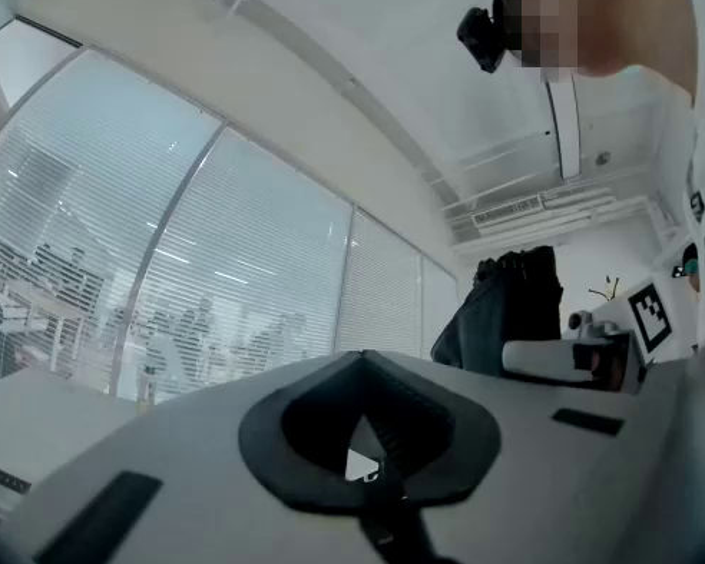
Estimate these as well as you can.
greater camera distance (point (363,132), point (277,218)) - point (363,132)
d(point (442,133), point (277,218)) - 220 centimeters
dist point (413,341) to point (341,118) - 237 centimeters
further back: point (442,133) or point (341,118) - point (442,133)
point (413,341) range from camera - 208 centimeters
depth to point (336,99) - 179 centimeters
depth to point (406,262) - 220 centimeters
